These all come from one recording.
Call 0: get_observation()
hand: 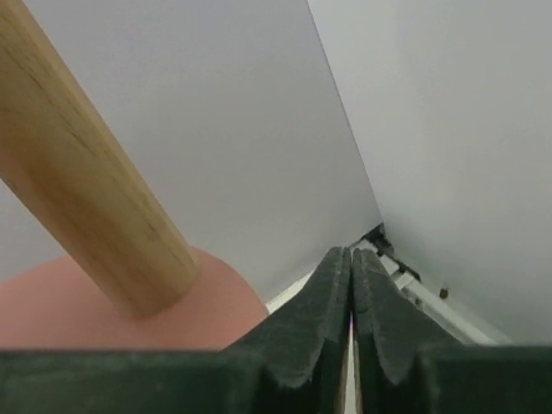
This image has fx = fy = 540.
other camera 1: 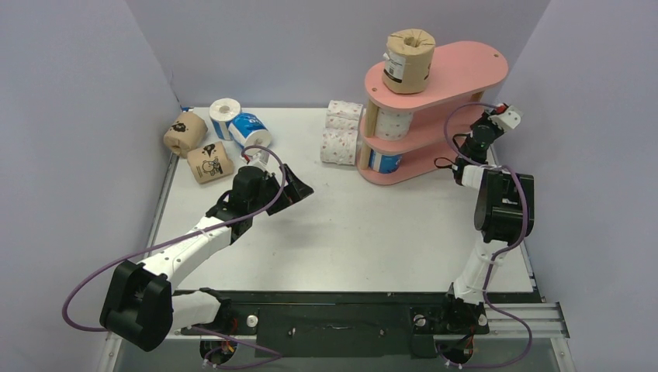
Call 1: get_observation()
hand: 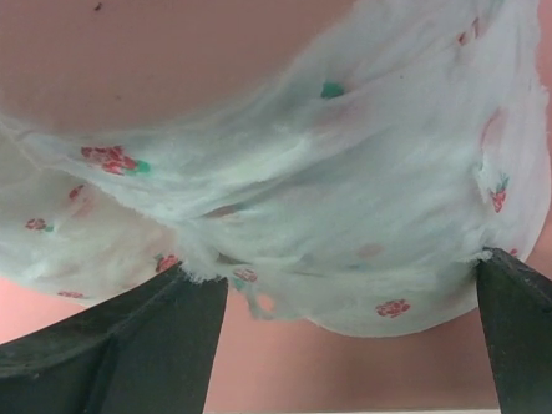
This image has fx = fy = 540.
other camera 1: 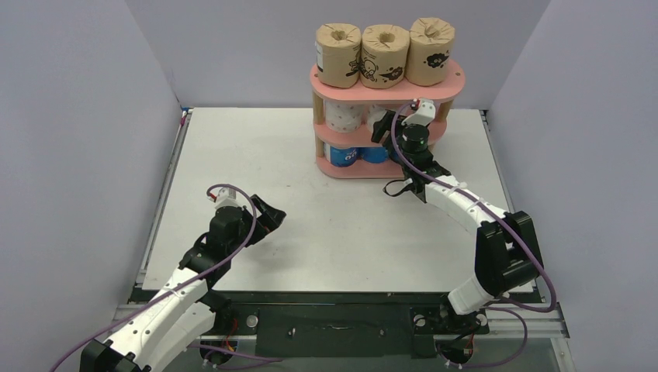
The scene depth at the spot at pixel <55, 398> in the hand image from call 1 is 7.1 cm.
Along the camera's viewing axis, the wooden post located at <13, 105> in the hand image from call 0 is 12.8 cm out.
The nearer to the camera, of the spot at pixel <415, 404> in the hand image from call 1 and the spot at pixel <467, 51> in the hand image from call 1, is the spot at pixel <467, 51> in the hand image from call 1.
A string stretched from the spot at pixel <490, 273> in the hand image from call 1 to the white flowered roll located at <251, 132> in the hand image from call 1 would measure 7.8 cm.
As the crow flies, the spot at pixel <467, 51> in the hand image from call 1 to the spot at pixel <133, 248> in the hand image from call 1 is 13.7 cm.
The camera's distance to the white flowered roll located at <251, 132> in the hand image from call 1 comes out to 8.4 cm.
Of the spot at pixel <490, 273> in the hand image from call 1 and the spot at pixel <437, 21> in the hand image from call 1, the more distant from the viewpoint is the spot at pixel <490, 273> in the hand image from call 1.
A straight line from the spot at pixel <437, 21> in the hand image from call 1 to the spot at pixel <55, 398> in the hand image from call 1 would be 7.6 cm long.
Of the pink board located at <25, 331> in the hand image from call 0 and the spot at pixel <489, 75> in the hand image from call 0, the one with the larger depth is the spot at pixel <489, 75> in the hand image from call 0.
